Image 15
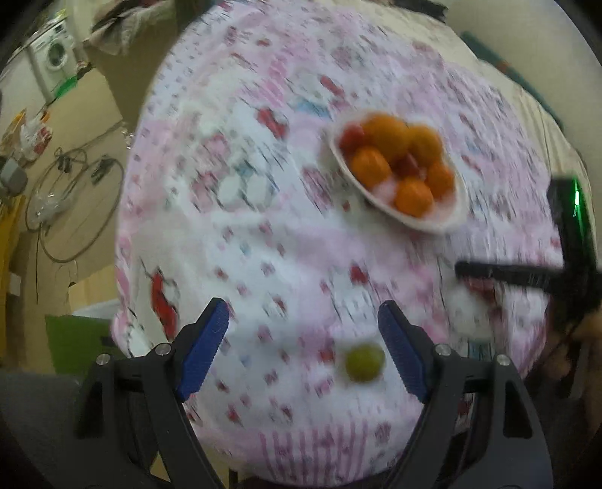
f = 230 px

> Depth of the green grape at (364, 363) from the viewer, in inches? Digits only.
5.7
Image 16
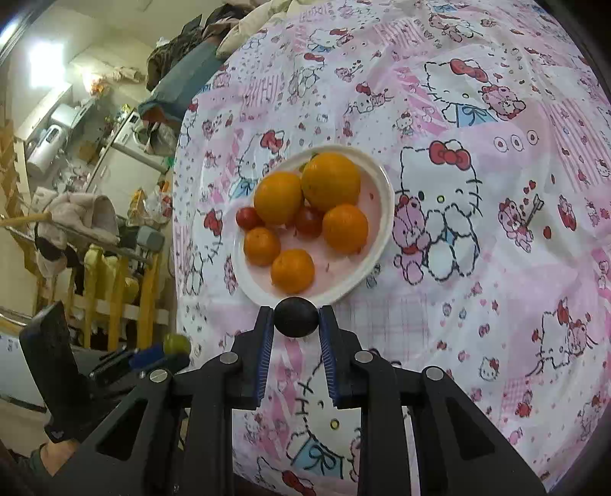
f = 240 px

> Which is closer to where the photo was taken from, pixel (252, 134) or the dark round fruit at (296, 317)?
dark round fruit at (296, 317)
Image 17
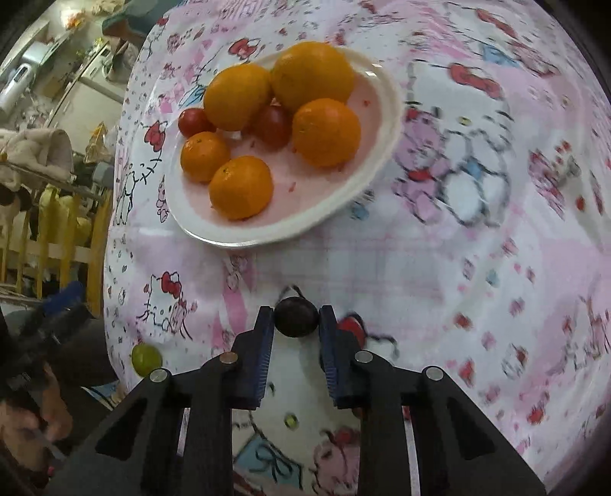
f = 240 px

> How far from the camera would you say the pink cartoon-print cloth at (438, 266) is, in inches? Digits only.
4.2
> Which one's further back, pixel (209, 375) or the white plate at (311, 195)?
white plate at (311, 195)
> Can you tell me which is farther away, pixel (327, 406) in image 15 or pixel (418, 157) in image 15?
pixel (418, 157) in image 15
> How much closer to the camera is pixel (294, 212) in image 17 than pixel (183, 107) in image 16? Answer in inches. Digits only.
11.7
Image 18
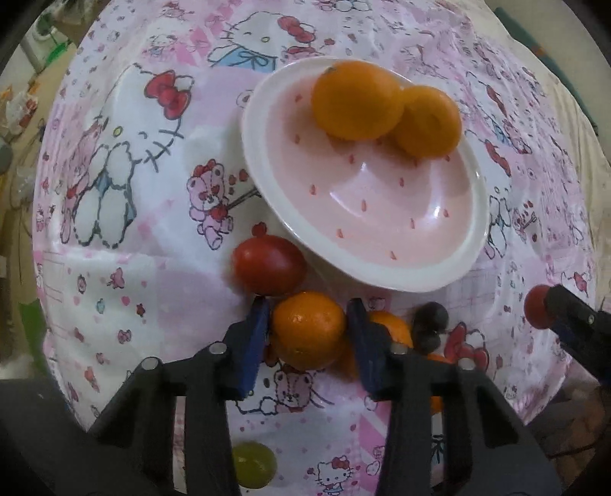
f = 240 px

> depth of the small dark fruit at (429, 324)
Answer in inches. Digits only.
5.4
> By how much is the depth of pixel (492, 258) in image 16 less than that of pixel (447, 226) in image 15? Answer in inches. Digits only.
2.9
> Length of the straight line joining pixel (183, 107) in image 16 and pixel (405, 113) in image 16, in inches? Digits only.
19.6
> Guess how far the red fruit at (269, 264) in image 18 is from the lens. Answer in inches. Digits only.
4.4
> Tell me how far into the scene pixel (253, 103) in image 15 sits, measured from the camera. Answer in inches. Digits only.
8.9
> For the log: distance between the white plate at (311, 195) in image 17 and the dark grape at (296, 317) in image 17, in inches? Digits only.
3.0
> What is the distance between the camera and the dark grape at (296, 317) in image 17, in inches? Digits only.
4.7
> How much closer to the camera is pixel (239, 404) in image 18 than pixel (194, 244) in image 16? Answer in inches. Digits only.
9.2
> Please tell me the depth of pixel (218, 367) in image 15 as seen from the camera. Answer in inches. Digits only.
5.4
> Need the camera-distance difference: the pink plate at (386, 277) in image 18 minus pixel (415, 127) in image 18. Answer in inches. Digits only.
-0.9
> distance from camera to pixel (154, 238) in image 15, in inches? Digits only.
7.1
